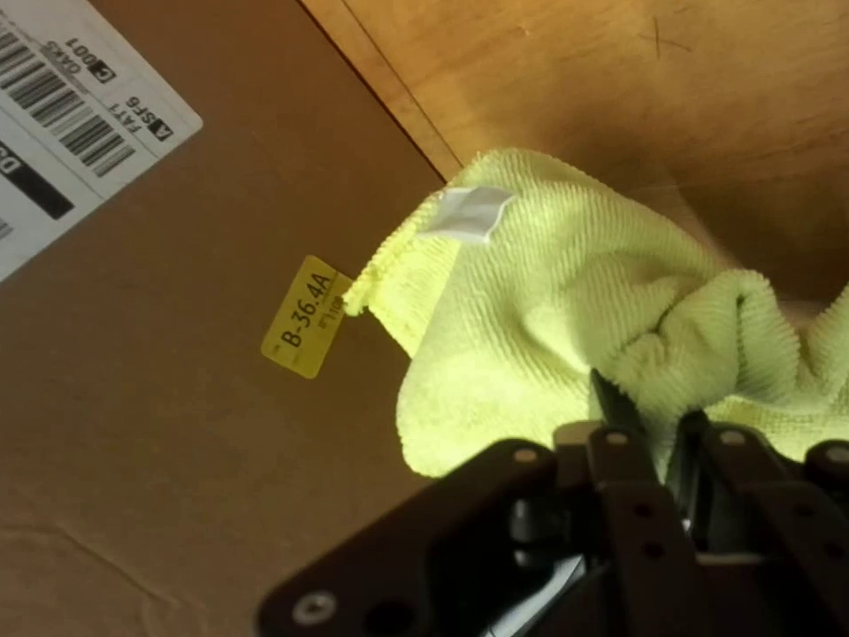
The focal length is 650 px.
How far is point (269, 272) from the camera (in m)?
0.248
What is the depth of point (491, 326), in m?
0.173
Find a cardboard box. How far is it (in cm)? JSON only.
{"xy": [172, 398], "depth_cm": 21.5}
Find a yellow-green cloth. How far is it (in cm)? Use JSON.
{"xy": [518, 292], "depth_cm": 17.4}
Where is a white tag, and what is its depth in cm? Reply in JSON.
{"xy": [468, 213], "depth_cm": 17.8}
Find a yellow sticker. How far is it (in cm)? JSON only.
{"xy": [306, 317], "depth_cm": 25.5}
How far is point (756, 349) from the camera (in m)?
0.155
